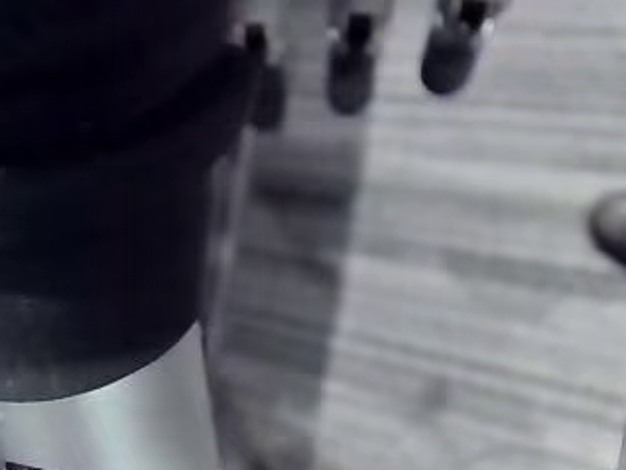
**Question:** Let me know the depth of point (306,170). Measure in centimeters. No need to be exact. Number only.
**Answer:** 62

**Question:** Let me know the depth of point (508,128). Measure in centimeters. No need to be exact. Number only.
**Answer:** 54

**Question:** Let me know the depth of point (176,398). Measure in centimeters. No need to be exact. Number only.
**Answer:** 9

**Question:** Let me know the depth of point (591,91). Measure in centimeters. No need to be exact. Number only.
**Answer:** 51

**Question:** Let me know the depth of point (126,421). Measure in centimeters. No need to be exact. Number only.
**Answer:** 8

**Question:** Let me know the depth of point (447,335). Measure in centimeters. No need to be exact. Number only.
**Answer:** 57

